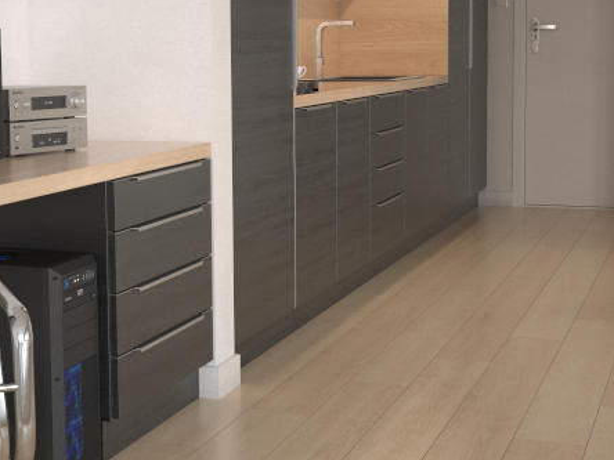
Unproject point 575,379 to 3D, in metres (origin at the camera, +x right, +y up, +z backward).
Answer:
(0.80, -0.45, -3.87)

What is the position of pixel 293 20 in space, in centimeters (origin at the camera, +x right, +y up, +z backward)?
(-4, 71, -414)

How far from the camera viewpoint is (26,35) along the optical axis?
362 centimetres

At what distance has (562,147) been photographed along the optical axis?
304 inches

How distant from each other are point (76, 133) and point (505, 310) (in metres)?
2.19

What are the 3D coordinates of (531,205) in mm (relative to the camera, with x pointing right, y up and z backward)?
(1377, 161, -7839)

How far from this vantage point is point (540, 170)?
7.79 meters

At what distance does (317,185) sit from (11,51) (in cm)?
135

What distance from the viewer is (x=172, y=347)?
3289 mm

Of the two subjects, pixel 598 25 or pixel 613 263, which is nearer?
pixel 613 263

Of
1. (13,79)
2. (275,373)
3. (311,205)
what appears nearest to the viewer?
(13,79)

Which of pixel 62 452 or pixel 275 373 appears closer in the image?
pixel 62 452

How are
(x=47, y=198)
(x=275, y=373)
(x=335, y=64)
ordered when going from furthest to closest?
1. (x=335, y=64)
2. (x=275, y=373)
3. (x=47, y=198)

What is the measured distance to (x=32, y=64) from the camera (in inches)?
143

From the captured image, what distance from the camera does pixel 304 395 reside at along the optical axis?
3.64m

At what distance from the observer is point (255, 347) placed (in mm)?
4060

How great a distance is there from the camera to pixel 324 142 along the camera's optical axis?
4539 millimetres

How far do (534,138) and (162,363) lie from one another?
4.96 metres

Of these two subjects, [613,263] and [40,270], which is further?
[613,263]

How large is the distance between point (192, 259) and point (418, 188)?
280cm

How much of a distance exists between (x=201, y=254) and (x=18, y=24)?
2.92ft

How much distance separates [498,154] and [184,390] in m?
4.71

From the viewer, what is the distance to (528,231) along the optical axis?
683 cm
